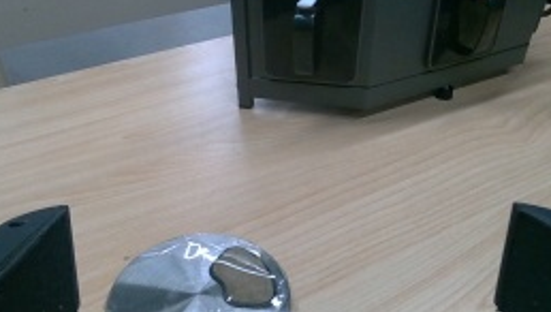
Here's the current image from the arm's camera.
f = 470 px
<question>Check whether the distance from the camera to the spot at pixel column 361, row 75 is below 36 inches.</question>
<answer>Yes.</answer>
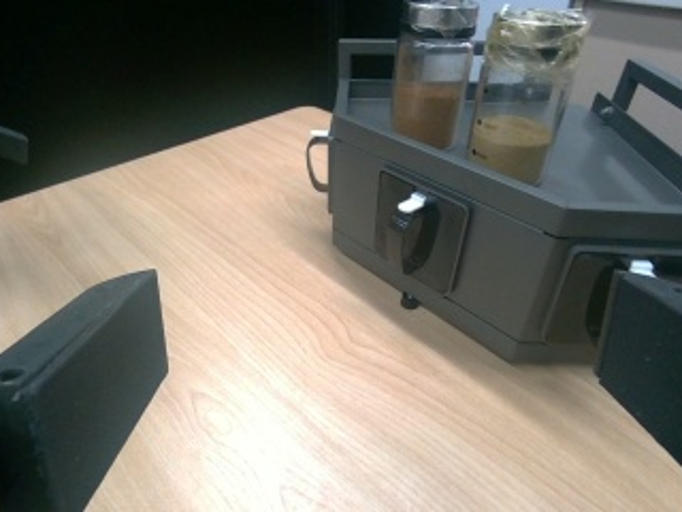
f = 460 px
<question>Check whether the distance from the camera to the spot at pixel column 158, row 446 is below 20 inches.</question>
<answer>Yes.</answer>
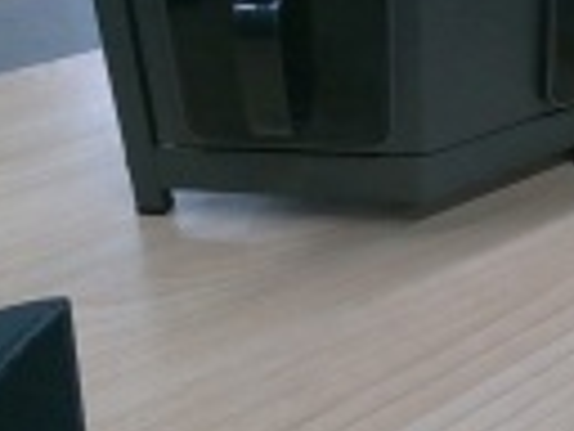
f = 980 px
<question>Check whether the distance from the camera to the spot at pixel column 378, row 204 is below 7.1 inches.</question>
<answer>No.</answer>
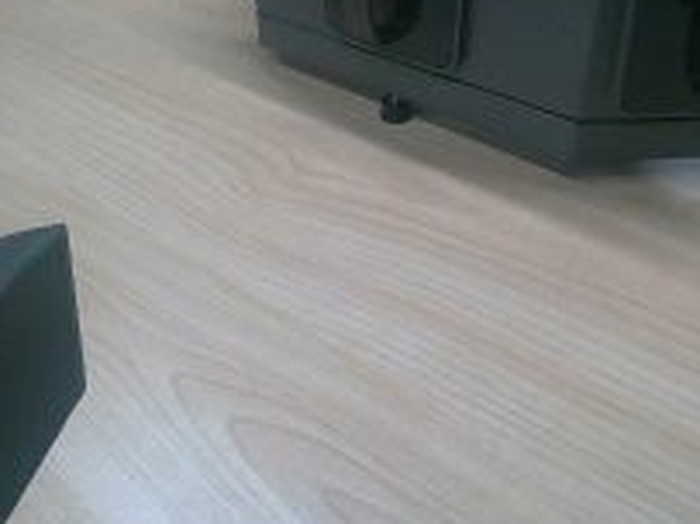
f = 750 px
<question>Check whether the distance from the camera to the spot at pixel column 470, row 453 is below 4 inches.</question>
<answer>No.</answer>
